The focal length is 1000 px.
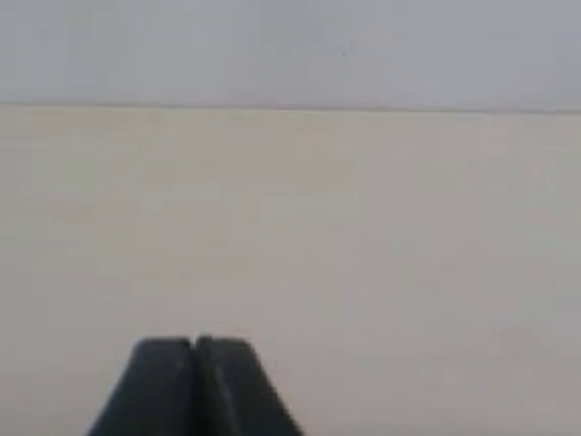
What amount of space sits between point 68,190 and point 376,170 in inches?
7.96

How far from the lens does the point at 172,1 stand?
658mm

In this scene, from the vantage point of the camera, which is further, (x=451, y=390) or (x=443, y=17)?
(x=443, y=17)

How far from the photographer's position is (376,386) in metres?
0.48

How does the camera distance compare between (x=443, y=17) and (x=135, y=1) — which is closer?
(x=135, y=1)

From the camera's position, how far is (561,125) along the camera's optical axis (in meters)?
0.76

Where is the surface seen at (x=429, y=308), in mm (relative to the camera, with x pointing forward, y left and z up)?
(541, -72, -47)

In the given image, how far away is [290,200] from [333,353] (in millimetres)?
141

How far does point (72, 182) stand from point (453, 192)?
0.791 feet

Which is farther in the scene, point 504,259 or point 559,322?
point 504,259

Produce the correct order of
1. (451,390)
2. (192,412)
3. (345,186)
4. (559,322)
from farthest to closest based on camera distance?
(345,186) > (559,322) > (451,390) > (192,412)

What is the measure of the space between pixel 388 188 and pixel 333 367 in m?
0.18

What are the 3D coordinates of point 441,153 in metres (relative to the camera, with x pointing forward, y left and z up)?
(0.694, -0.102, 0.044)

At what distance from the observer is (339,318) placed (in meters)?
0.52

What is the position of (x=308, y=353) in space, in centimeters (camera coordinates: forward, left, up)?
(49.6, -0.8, -6.5)

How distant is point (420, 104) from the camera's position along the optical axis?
29.51 inches

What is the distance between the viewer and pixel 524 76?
755mm

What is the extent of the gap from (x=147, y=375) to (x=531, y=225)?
21.70 inches

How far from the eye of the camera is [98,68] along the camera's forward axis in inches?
26.52

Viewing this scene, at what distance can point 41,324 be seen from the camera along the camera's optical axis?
0.48 meters

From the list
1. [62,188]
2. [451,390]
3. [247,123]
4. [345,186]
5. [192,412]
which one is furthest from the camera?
[247,123]

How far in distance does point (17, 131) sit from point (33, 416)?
0.26 m

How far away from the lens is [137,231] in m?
0.56
